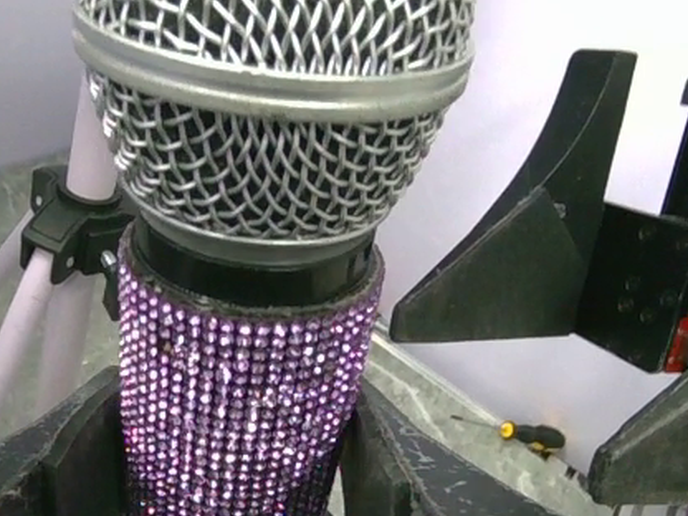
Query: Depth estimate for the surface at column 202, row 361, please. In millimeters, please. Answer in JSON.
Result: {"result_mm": 96}
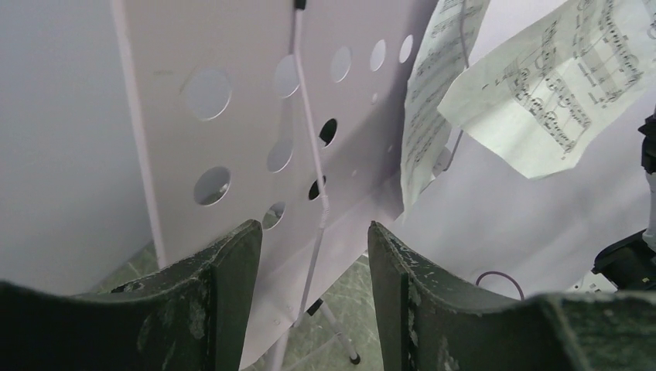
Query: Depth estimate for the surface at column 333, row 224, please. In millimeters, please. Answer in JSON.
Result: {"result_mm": 288}
